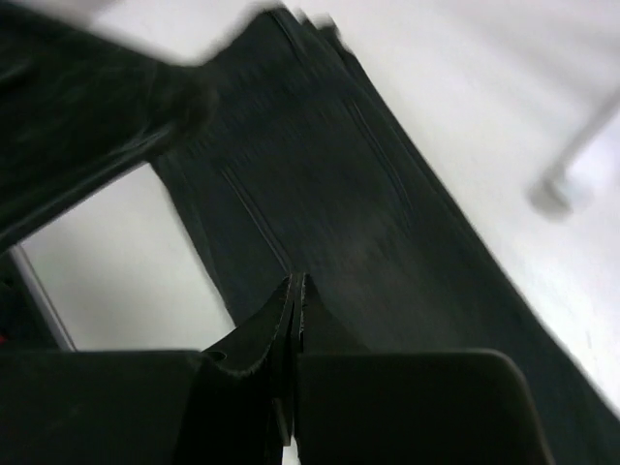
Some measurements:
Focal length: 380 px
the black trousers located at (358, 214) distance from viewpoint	307 mm
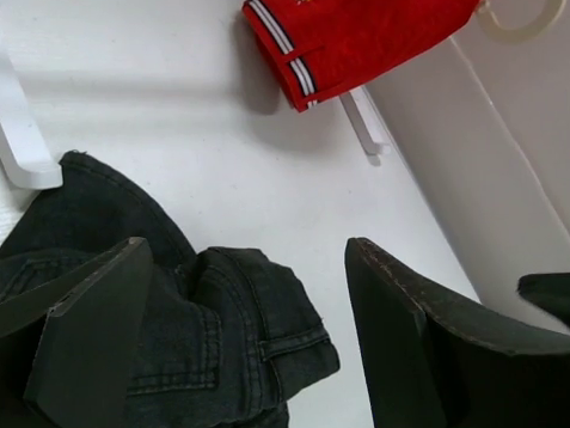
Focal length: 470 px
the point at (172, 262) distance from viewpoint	383 mm
